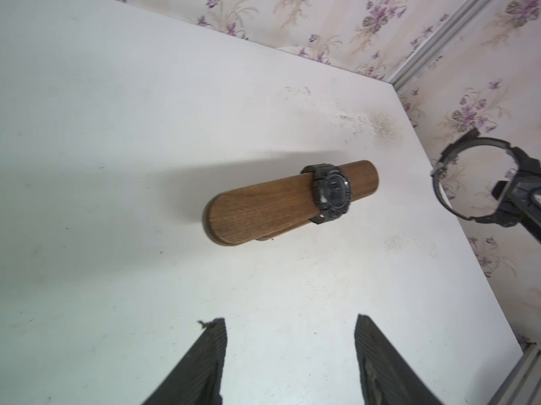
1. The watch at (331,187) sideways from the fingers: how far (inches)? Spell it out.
two inches right
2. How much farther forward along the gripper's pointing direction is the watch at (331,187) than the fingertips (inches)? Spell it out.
seven inches
